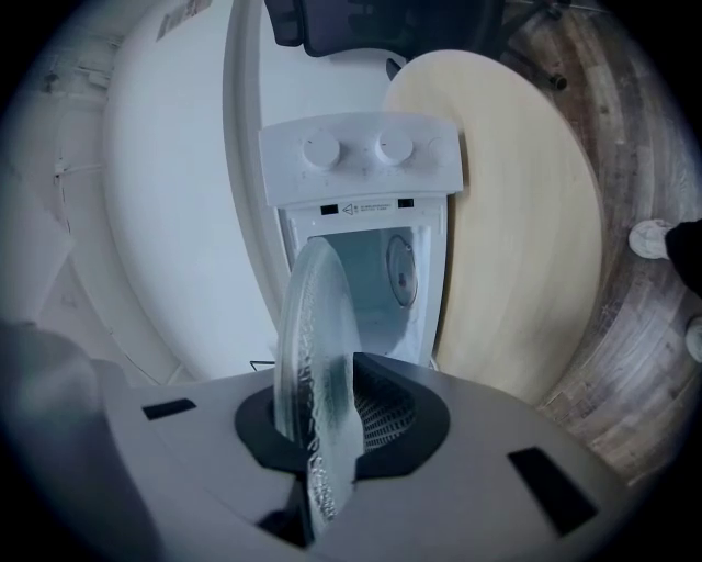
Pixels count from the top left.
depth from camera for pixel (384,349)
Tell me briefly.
Maybe 394mm.

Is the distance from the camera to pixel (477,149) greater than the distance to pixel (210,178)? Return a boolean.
False

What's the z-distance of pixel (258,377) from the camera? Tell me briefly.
The camera is 71mm from pixel (258,377).

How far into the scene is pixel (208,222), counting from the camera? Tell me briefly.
Roughly 771mm from the viewpoint.

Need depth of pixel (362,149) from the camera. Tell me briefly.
About 156mm.

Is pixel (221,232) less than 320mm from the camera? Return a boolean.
False

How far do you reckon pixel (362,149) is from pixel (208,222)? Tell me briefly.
Best guess: 1057mm.

